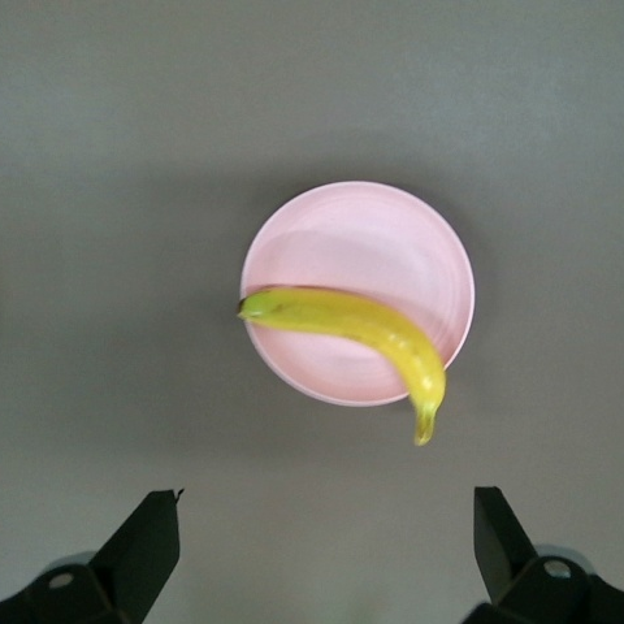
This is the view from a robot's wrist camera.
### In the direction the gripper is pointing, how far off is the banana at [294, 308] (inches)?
10.2 inches

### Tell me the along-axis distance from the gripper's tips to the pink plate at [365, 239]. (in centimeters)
27.7 centimeters

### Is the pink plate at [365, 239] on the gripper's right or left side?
right

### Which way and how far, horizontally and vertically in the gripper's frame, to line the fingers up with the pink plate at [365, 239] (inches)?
0.8 inches right / 3.6 inches up

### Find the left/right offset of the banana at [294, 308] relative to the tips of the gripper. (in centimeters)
4.0 centimeters left

